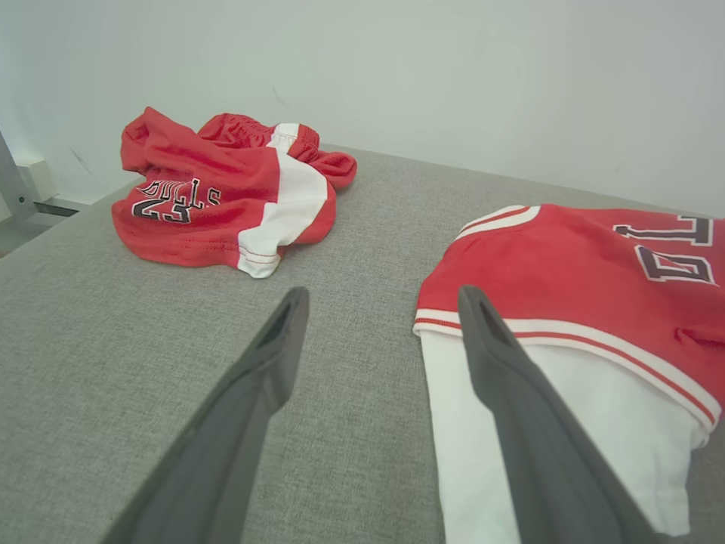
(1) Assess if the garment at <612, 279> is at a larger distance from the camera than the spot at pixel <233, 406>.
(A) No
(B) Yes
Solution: B
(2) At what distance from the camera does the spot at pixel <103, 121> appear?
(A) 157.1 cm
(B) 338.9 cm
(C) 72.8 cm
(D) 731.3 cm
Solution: C
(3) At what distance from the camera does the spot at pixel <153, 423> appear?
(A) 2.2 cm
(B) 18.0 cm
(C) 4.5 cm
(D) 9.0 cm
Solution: B
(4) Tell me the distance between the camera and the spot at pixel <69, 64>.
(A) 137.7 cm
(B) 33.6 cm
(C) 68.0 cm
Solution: C
